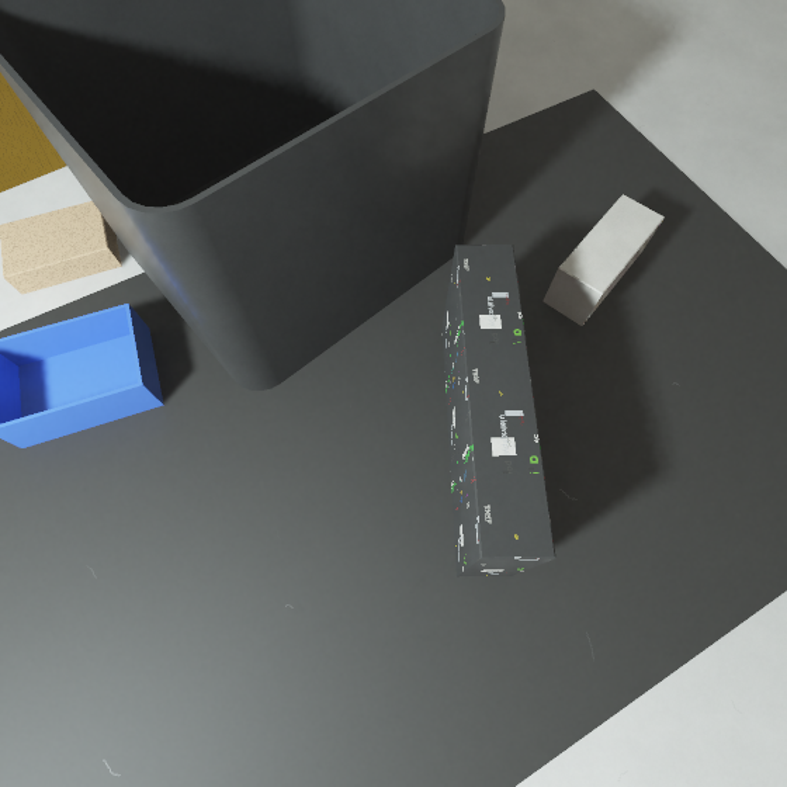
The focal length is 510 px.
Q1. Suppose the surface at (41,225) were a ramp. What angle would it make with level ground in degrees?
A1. 0

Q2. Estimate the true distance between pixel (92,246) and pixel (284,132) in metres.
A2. 0.176

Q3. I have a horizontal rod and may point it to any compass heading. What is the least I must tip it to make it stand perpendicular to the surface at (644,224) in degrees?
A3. 89

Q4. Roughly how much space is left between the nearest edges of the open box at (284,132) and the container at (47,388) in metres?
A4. 0.022

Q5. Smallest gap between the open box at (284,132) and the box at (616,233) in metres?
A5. 0.072

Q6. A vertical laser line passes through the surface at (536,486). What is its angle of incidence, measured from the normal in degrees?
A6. 0

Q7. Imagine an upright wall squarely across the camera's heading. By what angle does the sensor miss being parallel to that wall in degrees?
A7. 66

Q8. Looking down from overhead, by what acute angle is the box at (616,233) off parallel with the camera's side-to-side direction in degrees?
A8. 50

